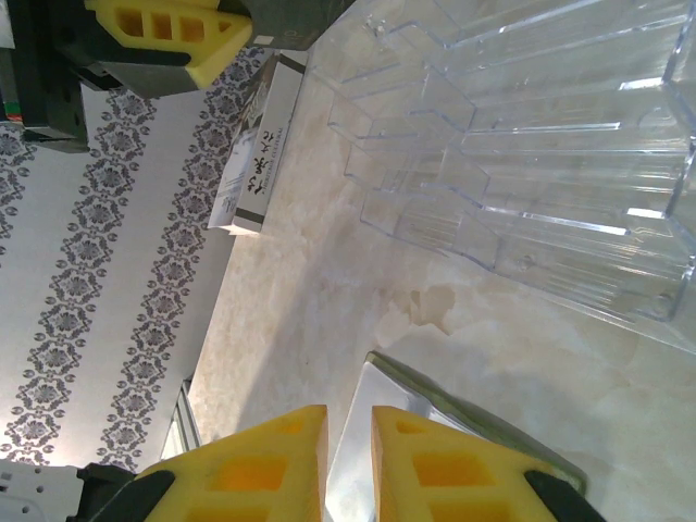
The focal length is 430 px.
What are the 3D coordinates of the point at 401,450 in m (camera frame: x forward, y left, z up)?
(0.070, -0.009, -0.030)

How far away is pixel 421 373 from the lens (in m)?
0.246

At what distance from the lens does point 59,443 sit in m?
0.677

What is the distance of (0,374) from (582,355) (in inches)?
30.50

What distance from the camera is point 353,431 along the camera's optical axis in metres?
0.285

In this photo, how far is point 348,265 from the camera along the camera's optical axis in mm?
352

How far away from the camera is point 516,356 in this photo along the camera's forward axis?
0.639 ft

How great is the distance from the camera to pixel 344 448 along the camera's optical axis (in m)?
0.291

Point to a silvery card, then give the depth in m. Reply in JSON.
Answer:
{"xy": [413, 397], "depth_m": 0.236}

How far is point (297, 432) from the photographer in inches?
3.04

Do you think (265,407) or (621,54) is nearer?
(621,54)

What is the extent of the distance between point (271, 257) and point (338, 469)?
293 millimetres

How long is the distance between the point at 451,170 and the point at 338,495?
225 millimetres

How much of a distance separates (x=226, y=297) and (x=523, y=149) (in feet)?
1.717

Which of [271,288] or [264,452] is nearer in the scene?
[264,452]

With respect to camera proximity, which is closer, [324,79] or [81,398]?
[324,79]

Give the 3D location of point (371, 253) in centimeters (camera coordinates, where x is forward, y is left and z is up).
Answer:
(32.7, -1.8, 0.9)

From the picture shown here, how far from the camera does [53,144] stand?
0.188 m
